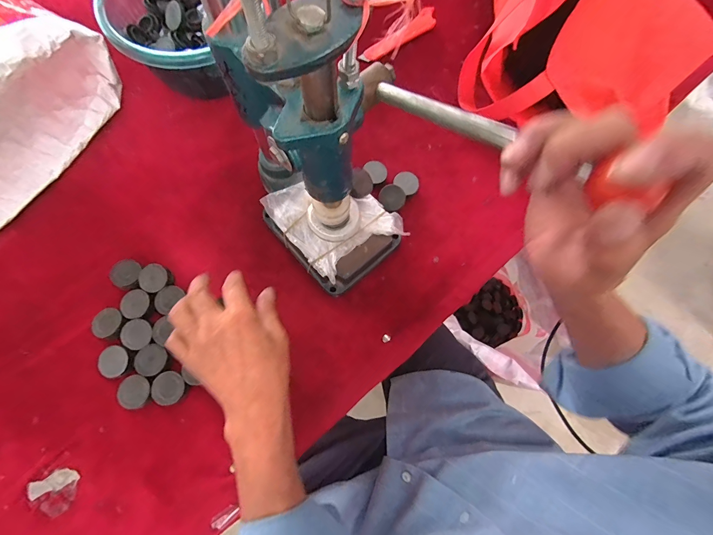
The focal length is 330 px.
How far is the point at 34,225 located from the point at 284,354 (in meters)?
0.369

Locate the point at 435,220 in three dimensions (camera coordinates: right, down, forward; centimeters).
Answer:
(10.2, -6.0, 42.2)

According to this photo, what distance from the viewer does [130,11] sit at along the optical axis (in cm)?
44.2

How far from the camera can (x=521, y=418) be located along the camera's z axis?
1.632ft

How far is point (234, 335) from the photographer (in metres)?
0.287

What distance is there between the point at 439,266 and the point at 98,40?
49.1 centimetres

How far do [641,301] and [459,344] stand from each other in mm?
959

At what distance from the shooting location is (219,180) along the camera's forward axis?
1.438ft

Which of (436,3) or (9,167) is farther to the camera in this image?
(436,3)

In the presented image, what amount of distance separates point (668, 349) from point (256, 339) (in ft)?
1.217

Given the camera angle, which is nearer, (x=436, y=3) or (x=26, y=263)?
(x=26, y=263)

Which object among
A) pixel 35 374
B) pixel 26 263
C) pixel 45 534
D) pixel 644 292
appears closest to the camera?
pixel 45 534

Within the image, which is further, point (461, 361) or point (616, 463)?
point (461, 361)

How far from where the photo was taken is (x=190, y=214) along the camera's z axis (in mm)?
425

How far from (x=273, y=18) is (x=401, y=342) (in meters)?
0.318

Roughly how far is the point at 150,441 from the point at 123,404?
4.7cm

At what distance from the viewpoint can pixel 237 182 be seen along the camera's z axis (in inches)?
17.18

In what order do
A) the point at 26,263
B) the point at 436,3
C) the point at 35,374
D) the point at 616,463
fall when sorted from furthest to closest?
the point at 436,3
the point at 26,263
the point at 35,374
the point at 616,463

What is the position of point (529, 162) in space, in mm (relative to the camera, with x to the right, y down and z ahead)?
(96, -58, 181)

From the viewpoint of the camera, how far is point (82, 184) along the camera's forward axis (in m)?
0.422

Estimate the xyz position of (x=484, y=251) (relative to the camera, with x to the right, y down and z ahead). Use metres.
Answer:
(0.162, -0.021, 0.412)

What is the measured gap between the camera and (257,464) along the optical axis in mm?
266

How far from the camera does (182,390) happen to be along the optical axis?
34.5cm
